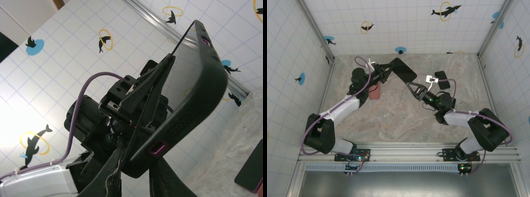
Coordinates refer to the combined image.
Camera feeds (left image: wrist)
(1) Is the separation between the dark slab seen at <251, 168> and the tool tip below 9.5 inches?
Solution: nope
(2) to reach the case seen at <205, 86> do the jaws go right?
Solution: yep
